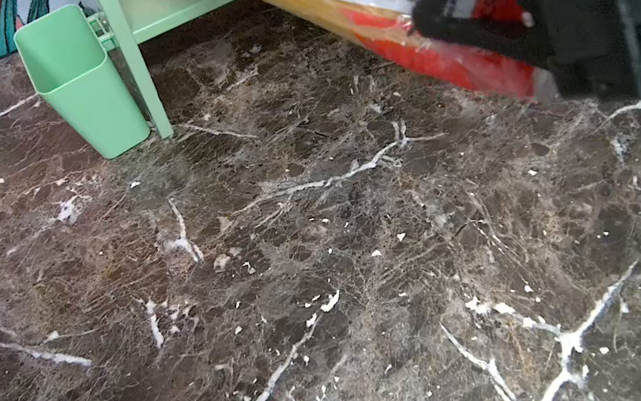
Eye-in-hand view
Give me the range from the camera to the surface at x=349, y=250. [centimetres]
About 36.7 centimetres.
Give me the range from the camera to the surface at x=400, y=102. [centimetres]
About 45.0 centimetres.
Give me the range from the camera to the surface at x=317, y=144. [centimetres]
About 42.3 centimetres.
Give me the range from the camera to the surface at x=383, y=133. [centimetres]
About 42.9 centimetres.
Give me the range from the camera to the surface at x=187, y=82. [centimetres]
About 46.4 centimetres.
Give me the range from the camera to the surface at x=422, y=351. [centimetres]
About 32.5 centimetres.
